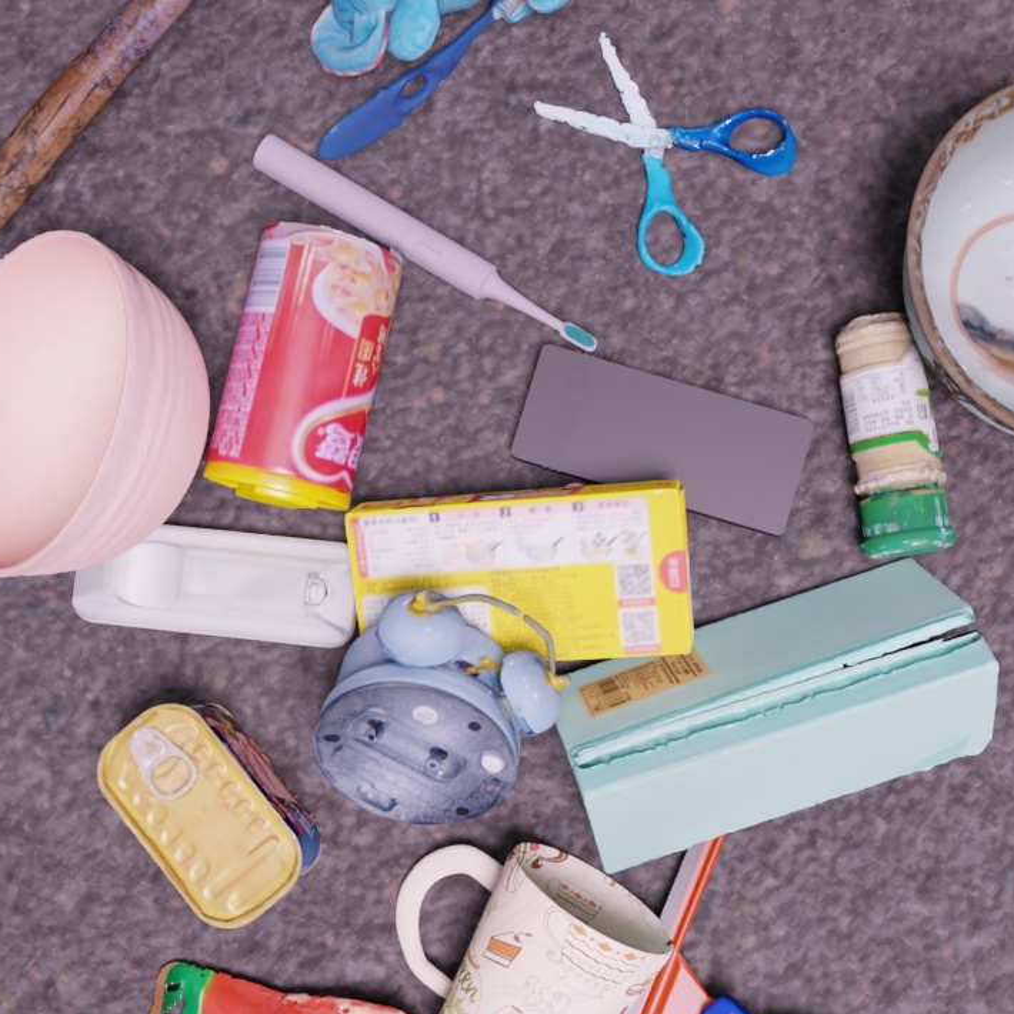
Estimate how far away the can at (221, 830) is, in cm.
58.8
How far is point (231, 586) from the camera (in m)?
0.60
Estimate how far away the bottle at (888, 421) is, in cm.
60.2
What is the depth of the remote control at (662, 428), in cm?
61.8
